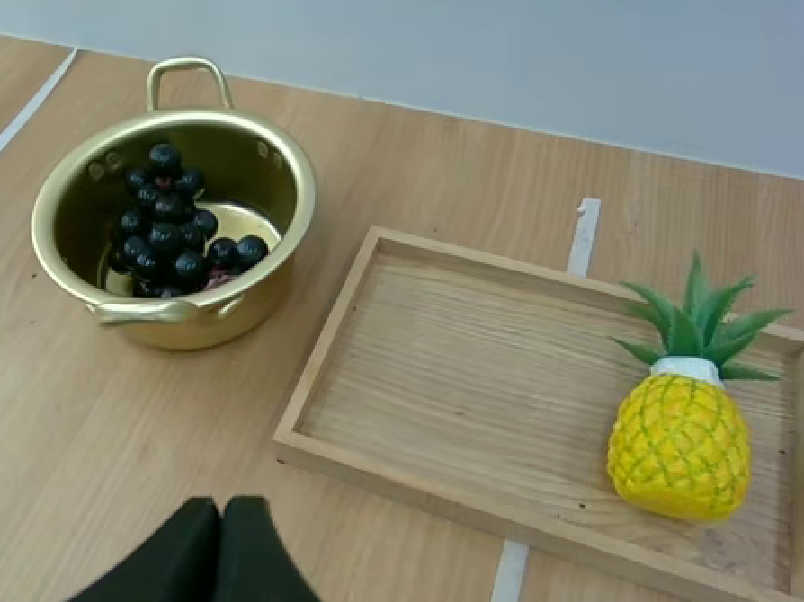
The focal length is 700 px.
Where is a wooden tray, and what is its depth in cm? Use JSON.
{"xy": [464, 381], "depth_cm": 39.0}
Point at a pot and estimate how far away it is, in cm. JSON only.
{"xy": [259, 175], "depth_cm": 45.1}
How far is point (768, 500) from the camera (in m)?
0.340
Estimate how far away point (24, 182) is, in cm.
52.3
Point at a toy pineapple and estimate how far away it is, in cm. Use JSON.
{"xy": [680, 444], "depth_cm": 30.2}
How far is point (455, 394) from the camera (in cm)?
38.6
